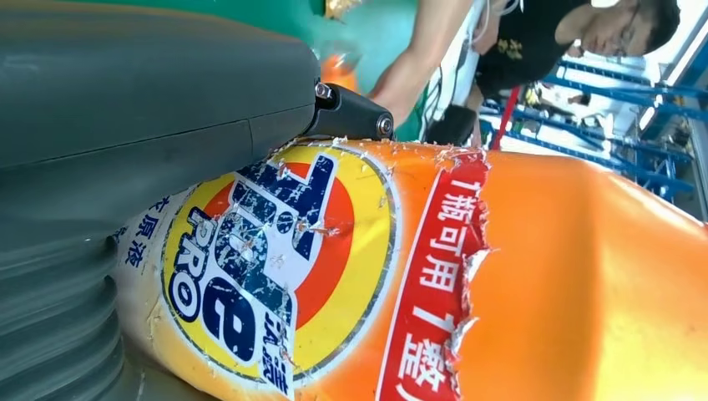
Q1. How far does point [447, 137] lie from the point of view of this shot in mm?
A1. 1044 mm.

